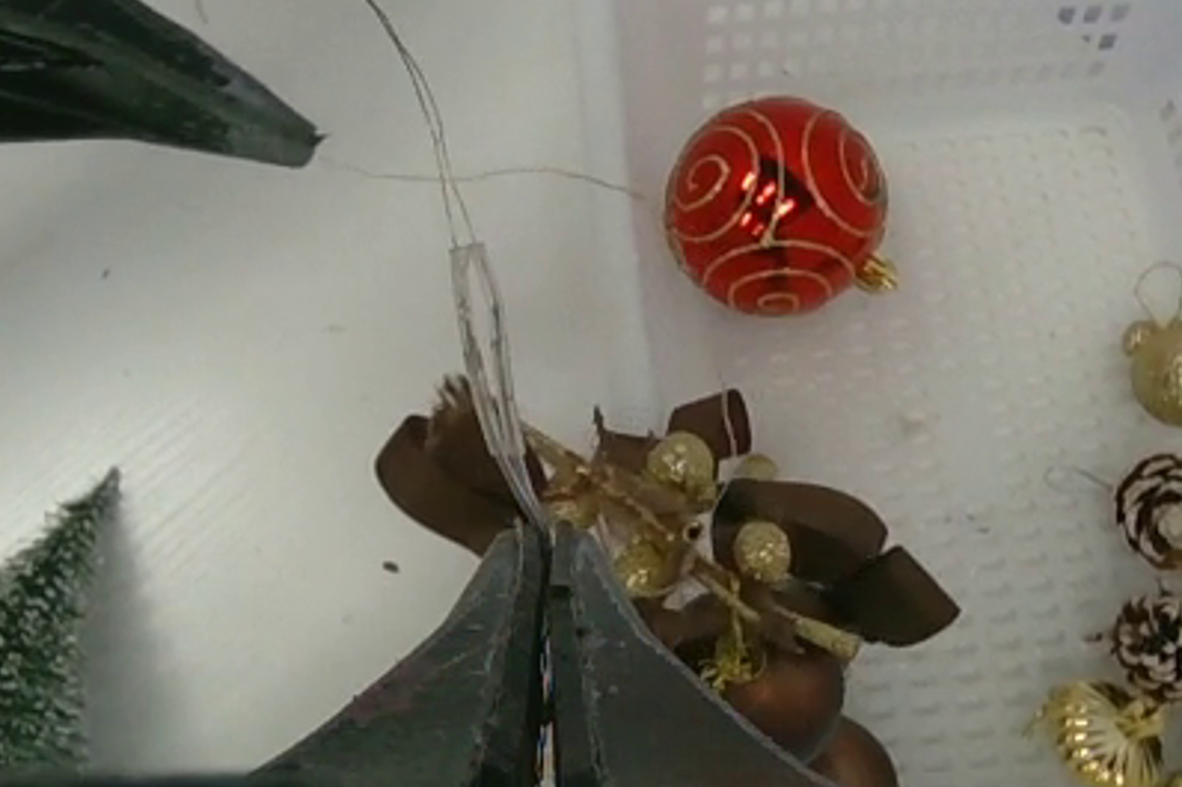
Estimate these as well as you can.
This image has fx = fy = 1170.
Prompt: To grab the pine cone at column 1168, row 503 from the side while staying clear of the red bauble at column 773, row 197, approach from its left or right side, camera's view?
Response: right

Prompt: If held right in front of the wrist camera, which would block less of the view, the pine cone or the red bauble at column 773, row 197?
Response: the pine cone

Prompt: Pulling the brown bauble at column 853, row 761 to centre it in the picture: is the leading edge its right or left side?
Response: left

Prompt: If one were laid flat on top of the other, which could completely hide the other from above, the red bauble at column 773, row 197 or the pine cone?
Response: the red bauble

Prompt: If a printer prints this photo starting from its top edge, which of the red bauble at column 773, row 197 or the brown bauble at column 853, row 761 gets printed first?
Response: the red bauble

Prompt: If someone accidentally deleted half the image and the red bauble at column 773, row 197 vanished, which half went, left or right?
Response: right

